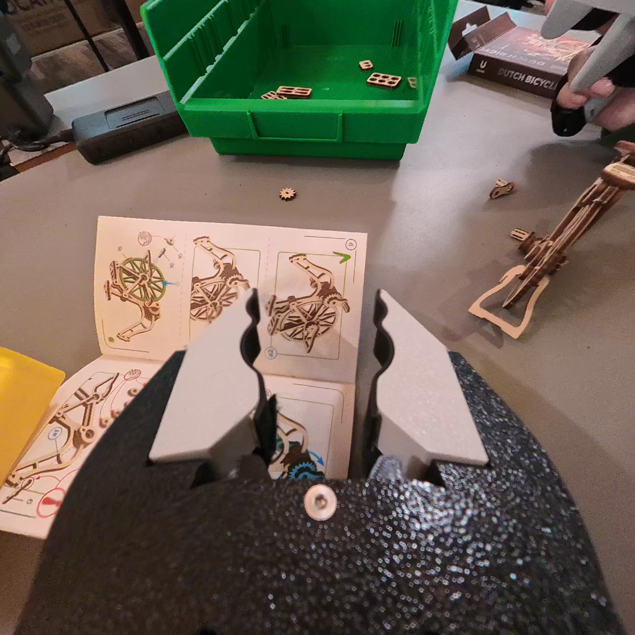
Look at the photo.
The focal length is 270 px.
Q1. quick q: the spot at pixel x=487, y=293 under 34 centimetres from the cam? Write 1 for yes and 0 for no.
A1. 1

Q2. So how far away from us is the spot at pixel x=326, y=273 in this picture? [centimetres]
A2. 14.8 centimetres

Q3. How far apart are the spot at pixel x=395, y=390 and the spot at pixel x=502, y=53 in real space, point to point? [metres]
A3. 0.431 metres

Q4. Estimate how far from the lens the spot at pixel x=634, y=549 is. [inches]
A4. 4.5 inches

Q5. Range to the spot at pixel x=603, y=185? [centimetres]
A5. 11.3 centimetres

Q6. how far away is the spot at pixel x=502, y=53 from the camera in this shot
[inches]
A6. 11.8 inches

